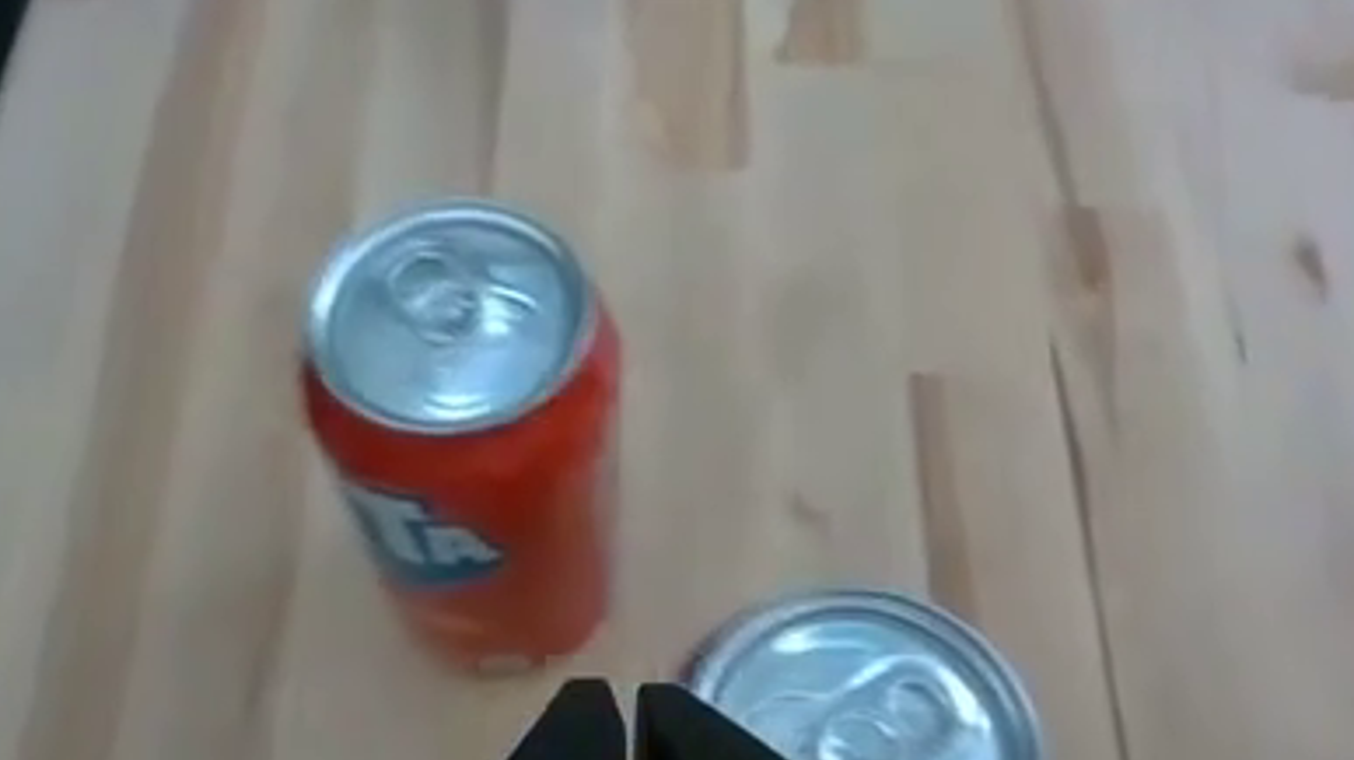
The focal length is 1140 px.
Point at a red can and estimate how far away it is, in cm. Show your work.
Location: (463, 351)
Edges: (316, 436), (610, 436)
Apparent size = 610 - 316 = 294 px
Real size ~ 5.6 cm
Depth = focal length * real size / apparent size = 1140 * 5.6 / 294 = 21.7 cm
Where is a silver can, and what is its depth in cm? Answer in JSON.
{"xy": [869, 684], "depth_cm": 17.9}
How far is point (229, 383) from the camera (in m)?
0.357
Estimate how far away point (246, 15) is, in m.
0.428
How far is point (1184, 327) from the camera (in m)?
0.344
